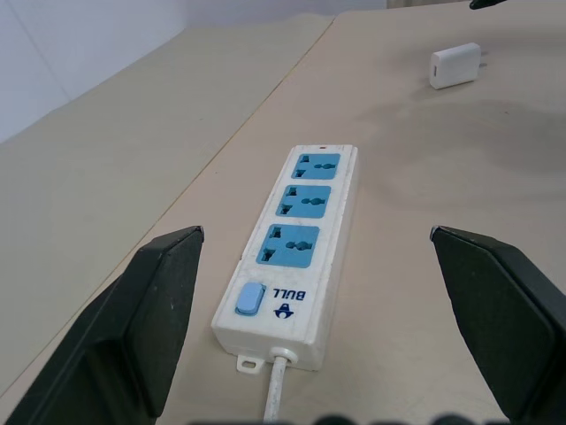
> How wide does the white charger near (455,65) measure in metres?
0.055
